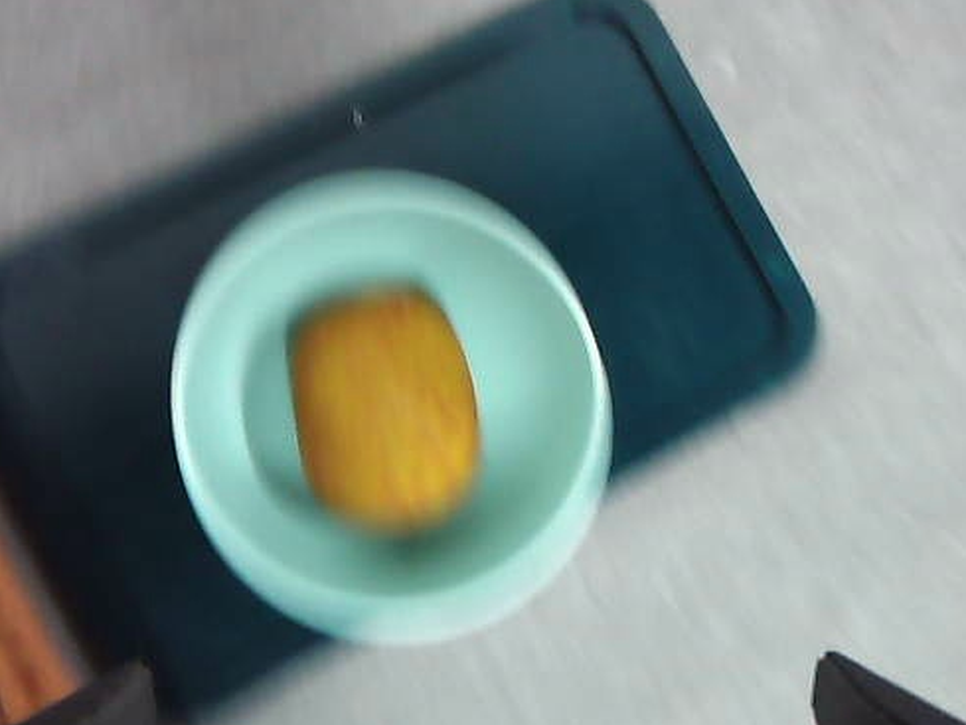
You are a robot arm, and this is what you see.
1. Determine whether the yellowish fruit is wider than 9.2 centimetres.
nope
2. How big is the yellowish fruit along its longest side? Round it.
8 centimetres
